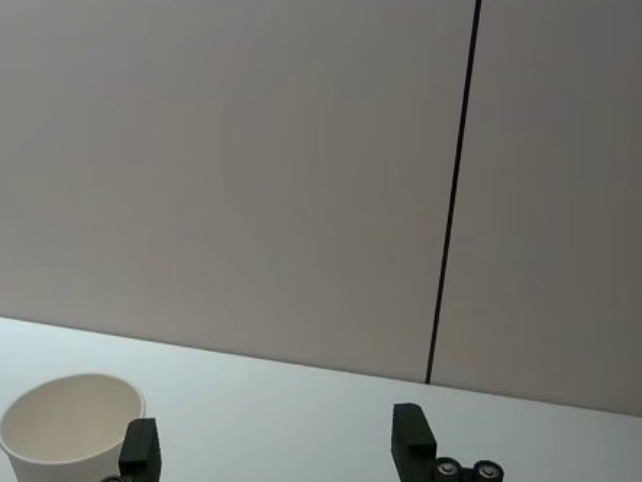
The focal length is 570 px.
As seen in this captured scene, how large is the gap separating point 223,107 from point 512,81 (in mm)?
243

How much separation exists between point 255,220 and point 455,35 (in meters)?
0.238

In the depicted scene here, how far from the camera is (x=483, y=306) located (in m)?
0.538

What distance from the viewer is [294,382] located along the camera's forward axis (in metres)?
0.574

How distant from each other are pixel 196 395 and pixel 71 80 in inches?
13.11

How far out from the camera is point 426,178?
506mm

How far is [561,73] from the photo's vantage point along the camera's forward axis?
0.454m

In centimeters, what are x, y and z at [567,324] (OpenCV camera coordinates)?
(21.8, 7.5, 52.8)

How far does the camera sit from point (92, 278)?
0.625 metres

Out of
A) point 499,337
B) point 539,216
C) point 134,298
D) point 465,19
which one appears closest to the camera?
point 465,19

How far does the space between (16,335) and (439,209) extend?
1.605 ft

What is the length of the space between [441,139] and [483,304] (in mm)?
158

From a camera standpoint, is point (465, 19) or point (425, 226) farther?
point (425, 226)

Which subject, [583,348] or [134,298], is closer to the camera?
[583,348]

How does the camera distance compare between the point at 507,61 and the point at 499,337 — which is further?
the point at 499,337

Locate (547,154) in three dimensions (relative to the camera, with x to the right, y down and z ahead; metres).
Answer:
(0.179, -0.069, 0.478)

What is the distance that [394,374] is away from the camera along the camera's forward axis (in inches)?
22.97

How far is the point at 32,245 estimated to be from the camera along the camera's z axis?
2.050 feet

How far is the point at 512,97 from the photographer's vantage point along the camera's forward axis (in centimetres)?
46.8

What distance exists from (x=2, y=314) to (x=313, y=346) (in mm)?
396

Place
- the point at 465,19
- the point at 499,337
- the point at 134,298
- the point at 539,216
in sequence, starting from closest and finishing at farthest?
the point at 465,19 < the point at 539,216 < the point at 499,337 < the point at 134,298

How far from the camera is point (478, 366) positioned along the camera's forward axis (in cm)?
56.1

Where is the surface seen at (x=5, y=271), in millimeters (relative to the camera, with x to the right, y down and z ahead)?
(-378, 36, 647)
